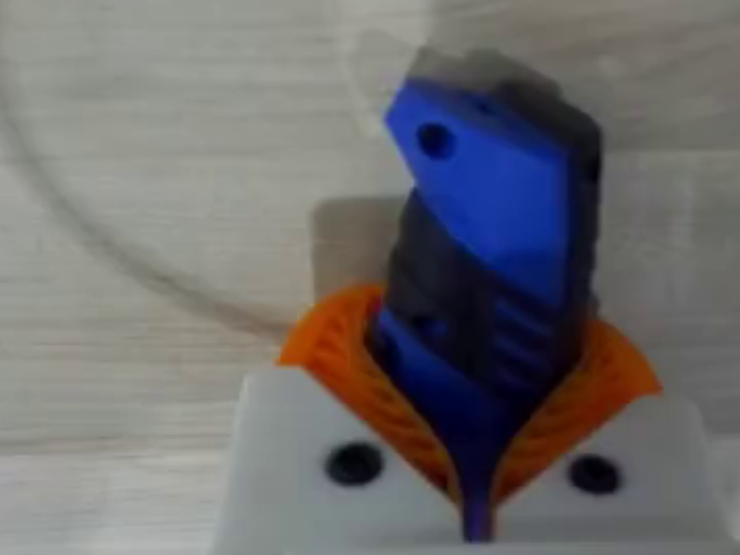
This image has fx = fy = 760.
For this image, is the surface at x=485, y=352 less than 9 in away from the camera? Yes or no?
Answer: yes
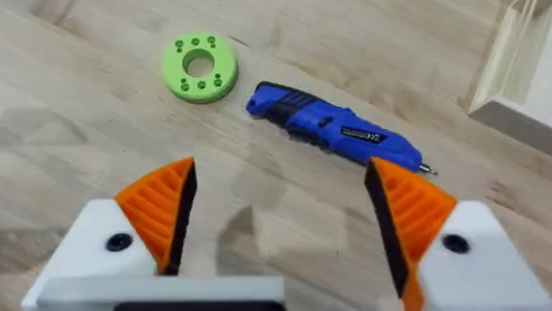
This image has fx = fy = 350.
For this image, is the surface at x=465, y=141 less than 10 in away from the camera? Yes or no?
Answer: no
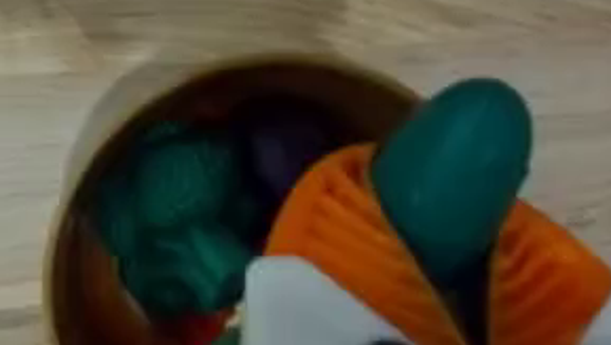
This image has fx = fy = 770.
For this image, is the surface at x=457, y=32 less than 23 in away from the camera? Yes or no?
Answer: yes
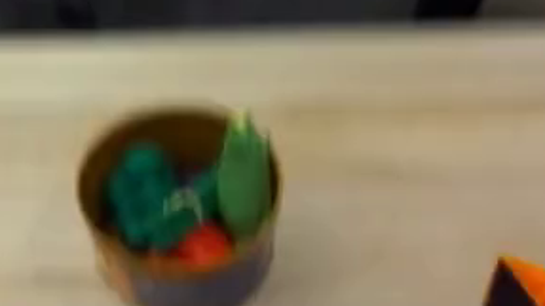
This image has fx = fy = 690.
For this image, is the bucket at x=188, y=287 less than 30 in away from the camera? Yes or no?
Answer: yes
